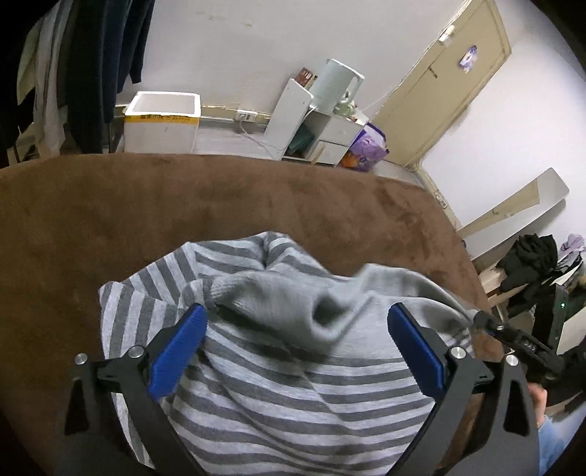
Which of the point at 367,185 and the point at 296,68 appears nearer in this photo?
the point at 367,185

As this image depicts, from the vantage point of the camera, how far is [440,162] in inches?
76.34

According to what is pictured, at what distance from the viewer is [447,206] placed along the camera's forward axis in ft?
6.404

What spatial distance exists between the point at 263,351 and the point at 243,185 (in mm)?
197

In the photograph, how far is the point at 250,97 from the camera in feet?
3.277

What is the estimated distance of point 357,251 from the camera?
1.028 ft

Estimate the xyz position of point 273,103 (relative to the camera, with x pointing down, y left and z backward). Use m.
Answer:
(-0.779, 0.118, -1.084)

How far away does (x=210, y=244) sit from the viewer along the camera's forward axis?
19.7cm

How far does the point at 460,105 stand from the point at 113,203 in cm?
263.3

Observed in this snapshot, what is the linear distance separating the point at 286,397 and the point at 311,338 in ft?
0.161

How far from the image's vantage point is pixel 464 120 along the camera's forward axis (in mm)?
1573

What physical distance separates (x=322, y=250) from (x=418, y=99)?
1844 millimetres

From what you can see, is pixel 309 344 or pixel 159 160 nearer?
pixel 309 344

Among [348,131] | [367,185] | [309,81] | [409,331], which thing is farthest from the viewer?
[348,131]

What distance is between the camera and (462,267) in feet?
1.603

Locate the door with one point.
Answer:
[457,73]

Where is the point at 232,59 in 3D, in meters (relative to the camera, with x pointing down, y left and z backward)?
(-0.851, 0.284, -0.759)

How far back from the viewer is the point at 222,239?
0.221 meters
